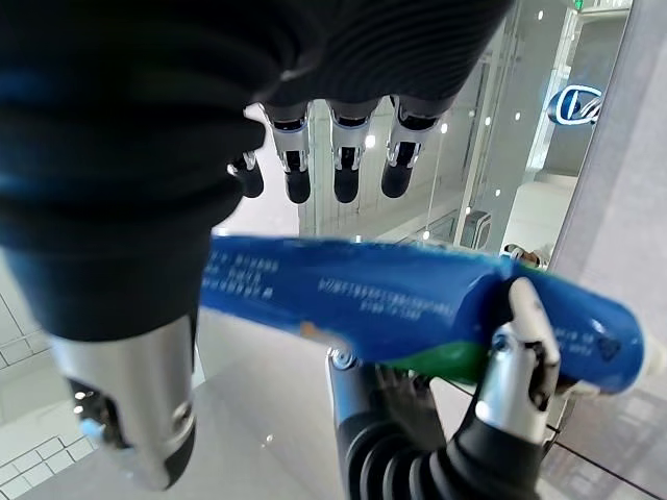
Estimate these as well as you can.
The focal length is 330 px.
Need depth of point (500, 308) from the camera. About 14.6 centimetres.
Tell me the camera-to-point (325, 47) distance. About 7.4 centimetres.
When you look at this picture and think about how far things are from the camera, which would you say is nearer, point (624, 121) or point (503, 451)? Point (503, 451).
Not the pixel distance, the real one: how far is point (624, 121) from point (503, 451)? About 51.3 centimetres.
